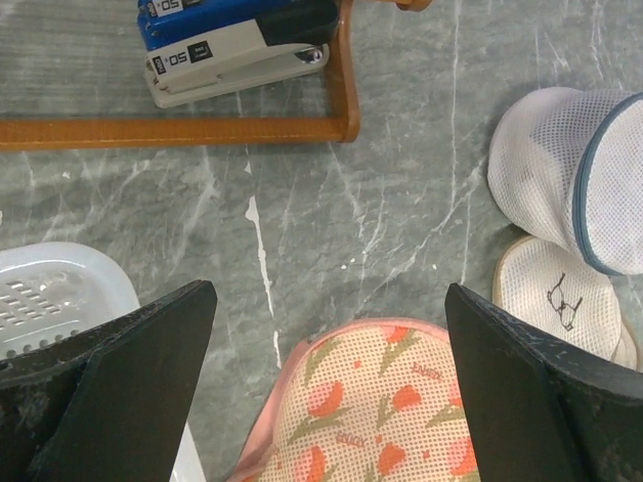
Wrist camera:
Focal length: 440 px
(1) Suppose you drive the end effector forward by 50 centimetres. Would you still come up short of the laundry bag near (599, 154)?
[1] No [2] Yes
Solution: [1]
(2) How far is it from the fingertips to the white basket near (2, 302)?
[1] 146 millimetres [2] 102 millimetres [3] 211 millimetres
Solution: [3]
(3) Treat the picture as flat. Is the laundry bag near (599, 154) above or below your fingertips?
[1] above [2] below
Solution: [1]
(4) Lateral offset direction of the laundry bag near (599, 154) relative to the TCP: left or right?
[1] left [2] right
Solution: [2]
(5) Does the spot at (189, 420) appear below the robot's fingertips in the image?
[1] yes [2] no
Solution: [1]
